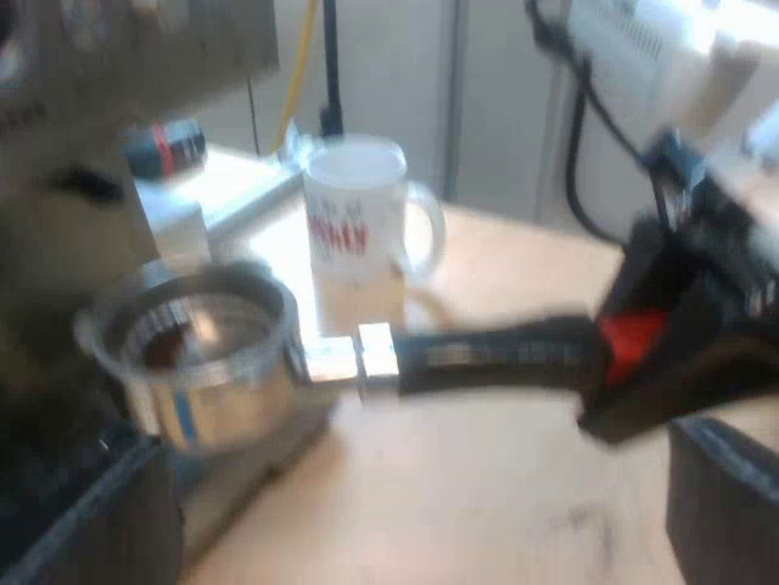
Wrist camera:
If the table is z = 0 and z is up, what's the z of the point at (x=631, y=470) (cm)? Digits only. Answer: 0.0
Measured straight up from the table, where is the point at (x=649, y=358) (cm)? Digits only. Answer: 18.2
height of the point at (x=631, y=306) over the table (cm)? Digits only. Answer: 18.5
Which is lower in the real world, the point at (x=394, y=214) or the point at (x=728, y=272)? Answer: point at (x=394, y=214)
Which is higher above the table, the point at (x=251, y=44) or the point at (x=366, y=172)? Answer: point at (x=251, y=44)
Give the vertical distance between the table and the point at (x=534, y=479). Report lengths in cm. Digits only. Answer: 0.0
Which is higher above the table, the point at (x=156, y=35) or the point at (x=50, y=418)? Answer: point at (x=156, y=35)
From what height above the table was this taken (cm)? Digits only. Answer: 32.8
